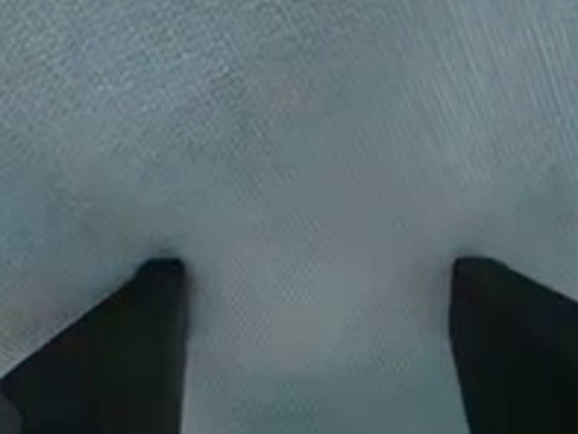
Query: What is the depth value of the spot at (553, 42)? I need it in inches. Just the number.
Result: 4.1
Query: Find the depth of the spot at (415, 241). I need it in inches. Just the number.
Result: 4.4
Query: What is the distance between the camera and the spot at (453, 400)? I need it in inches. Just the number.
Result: 5.0
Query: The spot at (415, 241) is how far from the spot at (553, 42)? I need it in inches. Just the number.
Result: 1.1
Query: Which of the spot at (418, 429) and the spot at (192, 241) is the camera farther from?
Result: spot at (418, 429)
